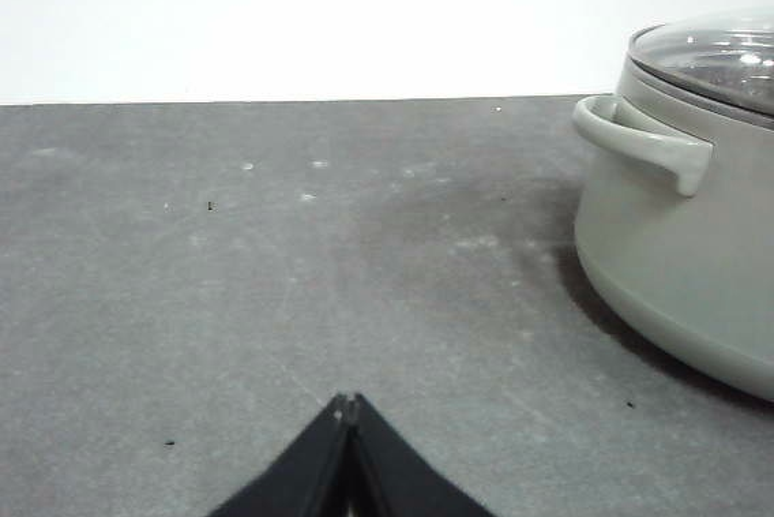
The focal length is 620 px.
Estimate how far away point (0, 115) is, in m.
0.652
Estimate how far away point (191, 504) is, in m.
0.248
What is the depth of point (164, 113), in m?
0.665
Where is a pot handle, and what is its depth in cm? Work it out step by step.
Location: (667, 149)
Edge pixels: (575, 106), (703, 172)
Size in pixels = √((703 - 575)² + (172 - 106)²) = 144 px
Physical size ≈ 6.4 cm
Distance = focal length × physical size / size in pixels = 620 × 6.4 / 144 = 27.6 cm
